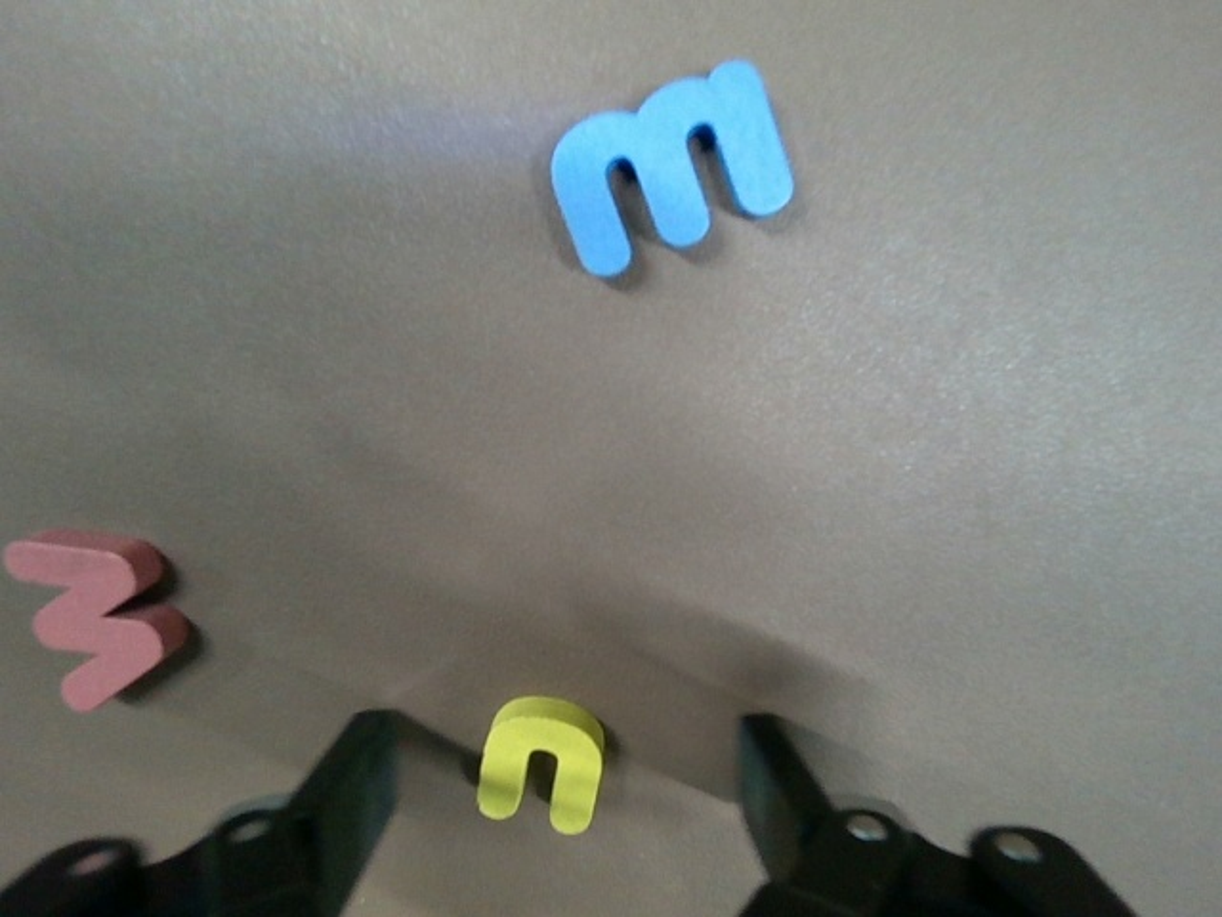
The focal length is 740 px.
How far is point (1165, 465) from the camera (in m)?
0.132
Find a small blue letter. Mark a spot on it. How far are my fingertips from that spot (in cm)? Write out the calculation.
Where the fingertips would meet: pixel (566, 730), depth ≈ 16.4 cm
Small blue letter: pixel (728, 104), depth ≈ 11.6 cm
Forward = object depth - fingertip depth = 11.6 - 16.4 = -4.8 cm
Right of the fingertips ≈ 2.9 cm
Down from the fingertips ≈ -11.6 cm
Total distance = √(forward² + right² + down²) = √((-4.8)² + 2.9² + (-11.6)²) = 12.9 cm
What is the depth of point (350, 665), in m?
0.148
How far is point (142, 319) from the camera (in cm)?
13.5
